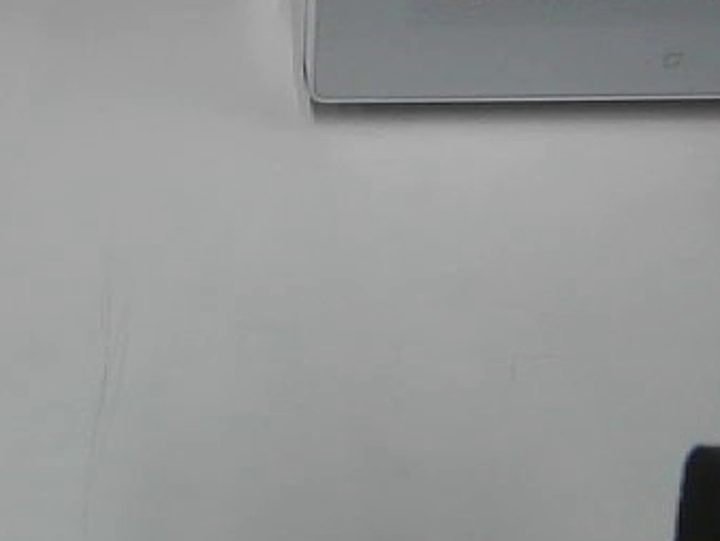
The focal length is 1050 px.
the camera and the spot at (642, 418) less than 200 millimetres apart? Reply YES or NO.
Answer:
NO
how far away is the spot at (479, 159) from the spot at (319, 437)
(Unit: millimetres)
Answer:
Estimated: 180 millimetres.
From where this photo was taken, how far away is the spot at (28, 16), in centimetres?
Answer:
I'd say 58.3 centimetres.
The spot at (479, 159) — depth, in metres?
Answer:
Depth: 0.524 metres.
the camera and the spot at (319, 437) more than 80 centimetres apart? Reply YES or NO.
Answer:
NO
